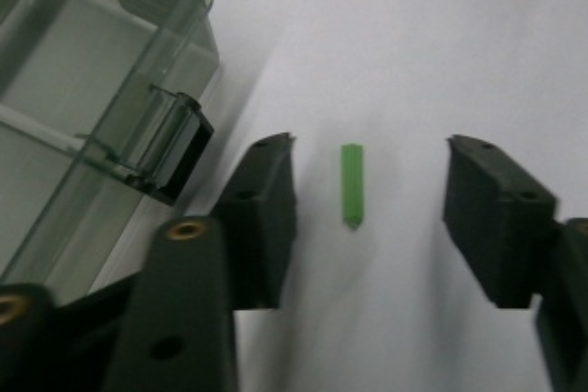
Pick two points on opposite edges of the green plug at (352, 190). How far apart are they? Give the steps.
Physical span ≈ 2.7 cm
Endpoints: (352, 144), (352, 229)
Apparent span = 229 - 144 = 85 px
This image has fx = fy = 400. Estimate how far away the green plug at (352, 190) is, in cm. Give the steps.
Distance = focal length × physical span / apparent span = 400 × 2.7 / 85 = 12.7 cm
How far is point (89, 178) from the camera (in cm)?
8.3
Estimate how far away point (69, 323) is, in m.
0.066
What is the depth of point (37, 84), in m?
0.121
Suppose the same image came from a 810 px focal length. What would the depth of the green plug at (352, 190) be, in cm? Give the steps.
Distance = focal length × physical span / apparent span = 810 × 2.7 / 85 = 25.7 cm
